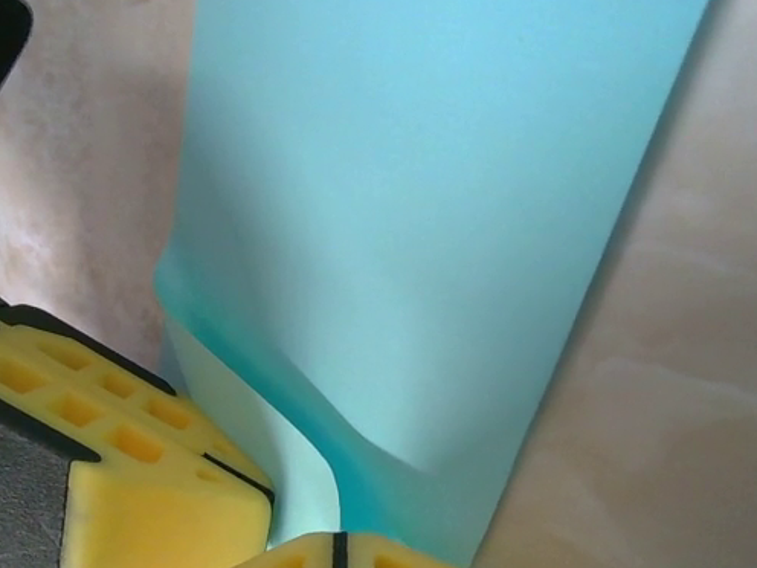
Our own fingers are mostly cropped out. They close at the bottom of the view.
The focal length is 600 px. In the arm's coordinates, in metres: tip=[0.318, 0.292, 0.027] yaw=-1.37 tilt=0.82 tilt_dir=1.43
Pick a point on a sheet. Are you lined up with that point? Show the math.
Sheet: pixel (463, 194)
Where the gripper would land if lowered straight down: (407, 527)
Offset right in the picture ≈ 0.009 m
Offset up in the picture ≈ 0.055 m
Picture right, in the arm's axes = (cos(yaw), sin(yaw)) = (cos(-1.37), sin(-1.37)) = (0.199, -0.980)
Picture up, in the arm's axes = (-sin(yaw), cos(yaw)) = (0.980, 0.199)
Move = offset right × picture right + offset up × picture up = 0.009 × (0.199, -0.980) + 0.055 × (0.980, 0.199) = (0.056, 0.002) m
Goal = tip + move = (0.318, 0.292) + (0.056, 0.002) = (0.374, 0.294) m
Distance to move = √(0.056² + 0.002²) = 0.056 m
Lined up (within 0.02 m)? 0.056 ≥ 0.02, so no
